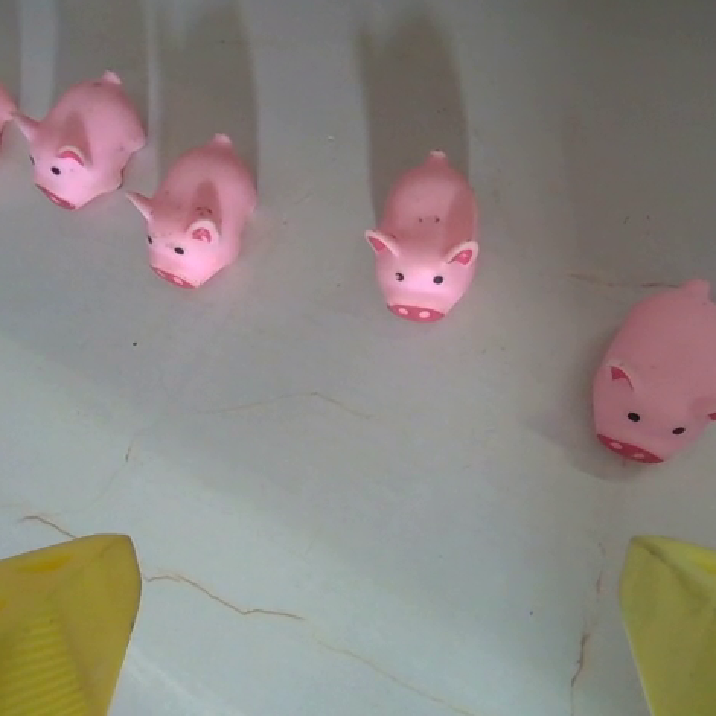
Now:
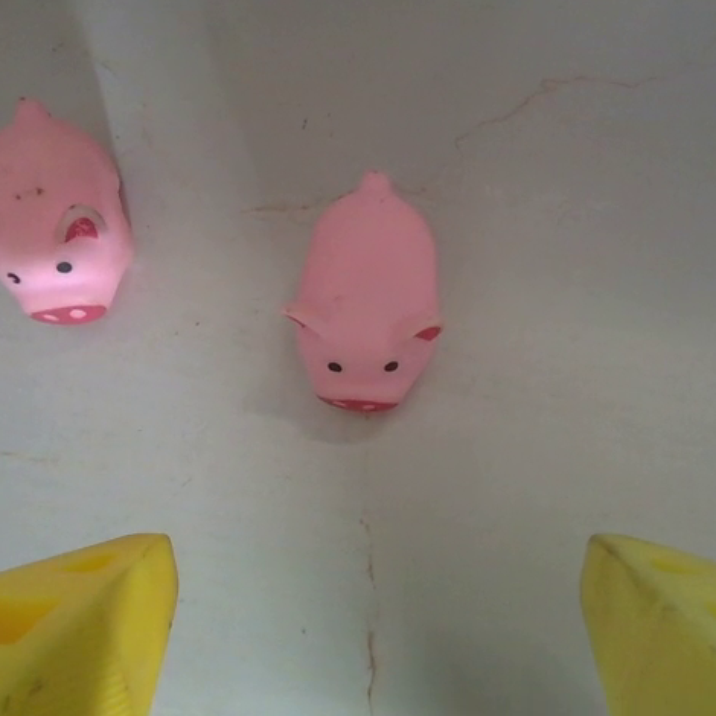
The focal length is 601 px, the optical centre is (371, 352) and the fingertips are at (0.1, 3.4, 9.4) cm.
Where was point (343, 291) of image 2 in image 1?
[658, 362]
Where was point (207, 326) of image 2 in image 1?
[510, 353]
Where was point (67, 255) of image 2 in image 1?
[445, 271]
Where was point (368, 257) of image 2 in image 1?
[684, 343]
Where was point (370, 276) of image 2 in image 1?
[683, 358]
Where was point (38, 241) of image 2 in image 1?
[430, 256]
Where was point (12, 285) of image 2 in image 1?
[394, 281]
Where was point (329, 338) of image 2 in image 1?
[639, 394]
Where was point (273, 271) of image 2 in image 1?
[574, 327]
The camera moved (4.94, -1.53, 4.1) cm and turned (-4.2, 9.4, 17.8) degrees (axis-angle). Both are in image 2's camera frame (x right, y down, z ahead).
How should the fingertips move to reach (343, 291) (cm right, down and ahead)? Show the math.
Same point in image 1: (658, 362)
Lens distortion: small
Corrected for the turn = (658, 362) rotated by (4.2, -9.4, -17.8) degrees = (531, 250)
Parallax in x = 531 − 343 = 188 px
Pixels from centre = 531 − 371 = 160 px
Depth = (focal length × move right − pixels from centre × move ahead) ÷ parallax = (601 × 4.94 − 160 × 4.1) ÷ 188 = (2968.94 − 656) ÷ 188 = 2312.94 ÷ 188 = 12.3 cm
Right of the camera = (x − centre x) × depth ÷ focal length = (343 − 371) × 12.3 ÷ 601 = -0.6 cm
Down from the camera = (y − centre y) × depth ÷ focal length = (291 − 352) × 12.3 ÷ 601 = -1.2 cm
Offset = (right, down, depth) − fingertips = (-0.6, -1.2, 12.3) − (0.1, 3.4, 9.4) = (-0.7, -4.6, 2.9) cm
Would closing now pinch that exact spot? no
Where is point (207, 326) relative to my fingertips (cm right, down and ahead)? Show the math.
Same point in image 1: (510, 353)
Lens distortion: small
Corrected for the turn = (510, 353) rotated by (4.2, -9.4, -17.8) degrees = (398, 283)
Parallax in x = 398 − 207 = 191 px
Pixels from centre = 398 − 371 = 27 px
Depth = (focal length × move right − pixels from centre × move ahead) ÷ parallax = (601 × 4.94 − 27 × 4.1) ÷ 191 = (2968.94 − 110.7) ÷ 191 = 2858.24 ÷ 191 = 15.0 cm
Right of the camera = (x − centre x) × depth ÷ focal length = (207 − 371) × 15.0 ÷ 601 = -4.1 cm
Down from the camera = (y − centre y) × depth ÷ focal length = (326 − 352) × 15.0 ÷ 601 = -0.6 cm
Offset = (right, down, depth) − fingertips = (-4.1, -0.6, 15.0) − (0.1, 3.4, 9.4) = (-4.2, -4.0, 5.6) cm
Would closing now pinch that exact spot? no
